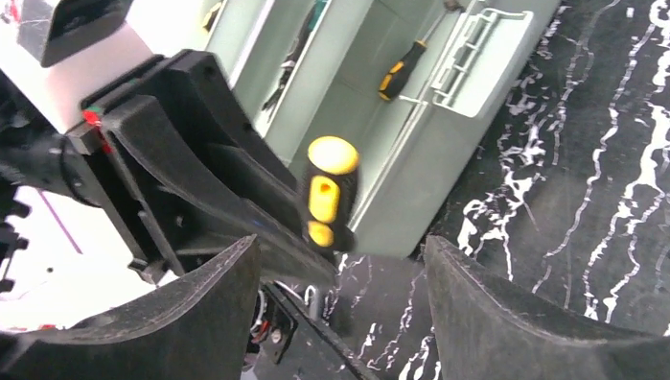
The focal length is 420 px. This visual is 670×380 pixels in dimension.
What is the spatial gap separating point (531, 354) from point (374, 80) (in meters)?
0.53

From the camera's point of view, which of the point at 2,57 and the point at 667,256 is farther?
the point at 667,256

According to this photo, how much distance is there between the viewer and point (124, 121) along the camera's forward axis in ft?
0.52

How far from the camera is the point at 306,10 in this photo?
553 mm

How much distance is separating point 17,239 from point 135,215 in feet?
1.22

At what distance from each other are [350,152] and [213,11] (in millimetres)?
565

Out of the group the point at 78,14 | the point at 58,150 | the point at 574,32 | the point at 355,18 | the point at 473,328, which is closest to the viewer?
the point at 473,328

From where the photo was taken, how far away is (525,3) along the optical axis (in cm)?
36.5

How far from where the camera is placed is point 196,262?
8.27 inches

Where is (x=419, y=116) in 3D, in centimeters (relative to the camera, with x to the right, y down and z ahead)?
(7.3, -6.3, 35.6)

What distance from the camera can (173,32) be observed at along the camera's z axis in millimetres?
778

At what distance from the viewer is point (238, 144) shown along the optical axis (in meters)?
0.20

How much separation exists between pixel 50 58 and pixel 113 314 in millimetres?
126

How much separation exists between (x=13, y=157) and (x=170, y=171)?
4.46 inches

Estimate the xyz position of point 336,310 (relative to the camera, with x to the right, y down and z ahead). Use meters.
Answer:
(0.003, 0.153, 0.529)

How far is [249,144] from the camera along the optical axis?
203 mm

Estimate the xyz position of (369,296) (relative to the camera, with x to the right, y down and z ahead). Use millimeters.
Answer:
(41, 126, 491)

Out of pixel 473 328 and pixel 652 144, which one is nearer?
pixel 473 328

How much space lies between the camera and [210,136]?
0.644 ft

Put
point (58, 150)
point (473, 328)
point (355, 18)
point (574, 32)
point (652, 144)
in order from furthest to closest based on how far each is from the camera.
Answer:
point (355, 18) → point (574, 32) → point (652, 144) → point (58, 150) → point (473, 328)

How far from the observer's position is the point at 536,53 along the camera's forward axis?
0.41 m

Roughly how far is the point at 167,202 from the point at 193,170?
24 millimetres

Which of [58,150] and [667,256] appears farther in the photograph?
[667,256]
